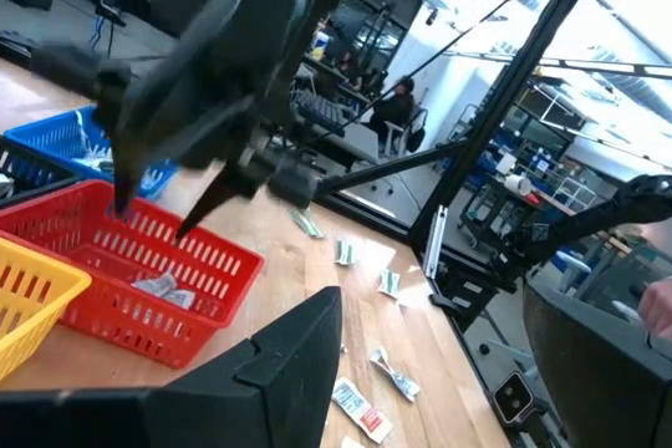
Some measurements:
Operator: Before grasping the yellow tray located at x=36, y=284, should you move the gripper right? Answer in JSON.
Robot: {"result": false}
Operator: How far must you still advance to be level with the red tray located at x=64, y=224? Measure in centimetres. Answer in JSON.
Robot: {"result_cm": 19}
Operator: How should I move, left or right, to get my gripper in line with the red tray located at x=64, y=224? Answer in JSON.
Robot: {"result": "left"}
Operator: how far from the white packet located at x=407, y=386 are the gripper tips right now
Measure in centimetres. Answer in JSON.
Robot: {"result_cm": 32}
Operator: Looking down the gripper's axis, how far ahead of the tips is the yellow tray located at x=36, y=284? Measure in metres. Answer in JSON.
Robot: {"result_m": 0.11}
